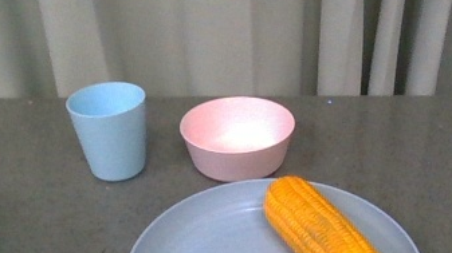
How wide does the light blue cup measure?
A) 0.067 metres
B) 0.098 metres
A) 0.067 metres
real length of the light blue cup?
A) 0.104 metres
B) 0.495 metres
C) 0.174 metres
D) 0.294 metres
A) 0.104 metres
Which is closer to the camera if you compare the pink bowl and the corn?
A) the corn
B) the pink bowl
A) the corn
